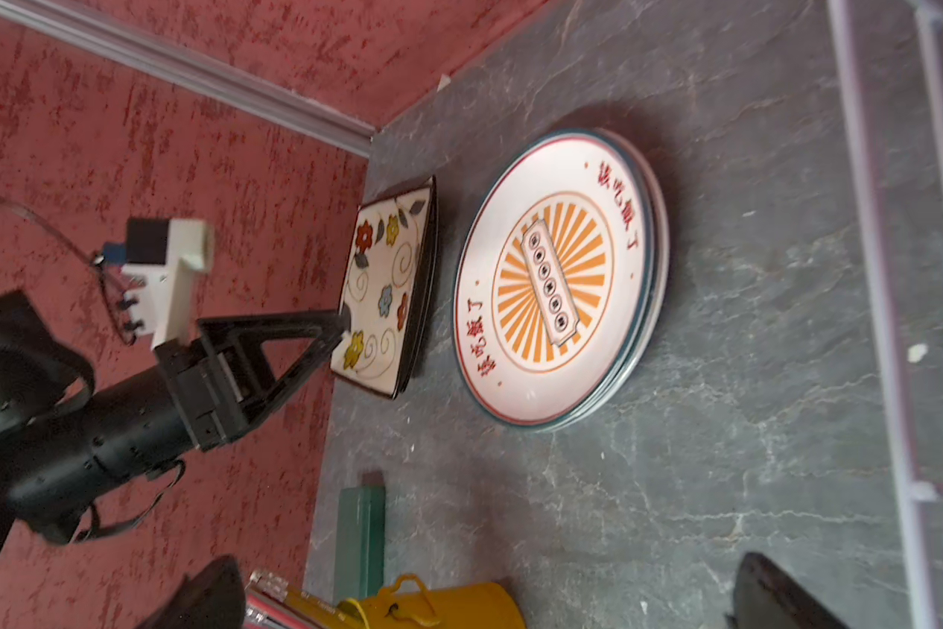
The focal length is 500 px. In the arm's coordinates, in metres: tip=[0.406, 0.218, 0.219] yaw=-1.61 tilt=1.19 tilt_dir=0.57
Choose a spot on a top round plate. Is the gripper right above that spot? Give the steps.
Top round plate: at (550, 303)
Spot straight below the gripper: (882, 552)
Gap right in the image ≈ -0.158 m
Gap up in the image ≈ 0.152 m
Image right, in the arm's axes = (cos(yaw), sin(yaw)) = (cos(-1.61), sin(-1.61)) = (-0.039, -0.999)
Image up, in the arm's axes = (-sin(yaw), cos(yaw)) = (0.999, -0.039)
Move = gap right * image right + gap up * image up = -0.158 * (-0.039, -0.999) + 0.152 * (0.999, -0.039) = (0.158, 0.152) m
Target = tip + move = (0.406, 0.218) + (0.158, 0.152) = (0.564, 0.370) m
Distance to move = sqrt(0.158^2 + 0.152^2) = 0.219 m
Lined up (within 0.02 m)? 0.219 >= 0.02, so no
